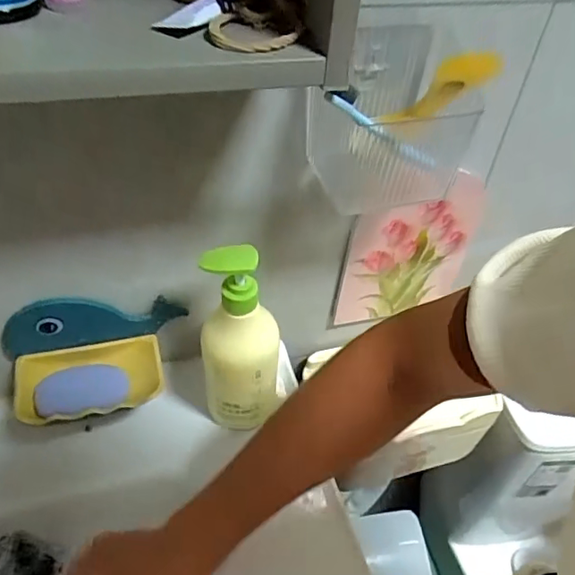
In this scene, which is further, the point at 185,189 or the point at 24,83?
the point at 185,189

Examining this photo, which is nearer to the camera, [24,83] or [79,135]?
[24,83]

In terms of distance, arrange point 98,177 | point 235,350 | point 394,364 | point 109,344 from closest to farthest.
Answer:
point 394,364 < point 98,177 < point 235,350 < point 109,344

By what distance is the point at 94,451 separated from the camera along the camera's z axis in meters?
0.52

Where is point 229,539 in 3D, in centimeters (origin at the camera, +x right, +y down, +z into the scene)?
(-4.0, 17.5, 37.9)

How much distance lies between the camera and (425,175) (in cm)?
42.6

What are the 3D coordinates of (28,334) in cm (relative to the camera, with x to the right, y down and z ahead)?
(-23.7, 4.2, 49.7)

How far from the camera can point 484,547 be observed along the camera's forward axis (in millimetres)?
898

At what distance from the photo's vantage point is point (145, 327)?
1.759 feet

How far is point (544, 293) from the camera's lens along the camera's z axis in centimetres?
27.2

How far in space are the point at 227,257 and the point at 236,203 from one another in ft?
0.22

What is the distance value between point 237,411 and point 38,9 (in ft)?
1.21

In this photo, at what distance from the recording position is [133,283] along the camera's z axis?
1.637 ft

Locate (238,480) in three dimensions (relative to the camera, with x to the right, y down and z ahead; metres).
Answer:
(-0.035, 0.137, 0.386)

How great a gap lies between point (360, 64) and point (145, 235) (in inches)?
8.87

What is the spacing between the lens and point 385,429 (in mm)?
381

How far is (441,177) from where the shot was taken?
1.423ft

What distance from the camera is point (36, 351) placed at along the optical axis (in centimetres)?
51.3

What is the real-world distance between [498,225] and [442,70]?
0.36 meters

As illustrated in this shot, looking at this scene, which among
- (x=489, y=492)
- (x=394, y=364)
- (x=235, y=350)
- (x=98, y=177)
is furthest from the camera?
(x=489, y=492)

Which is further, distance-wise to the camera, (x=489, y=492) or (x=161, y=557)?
(x=489, y=492)

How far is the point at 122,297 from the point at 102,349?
0.06 meters

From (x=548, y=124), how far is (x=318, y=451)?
0.39 metres
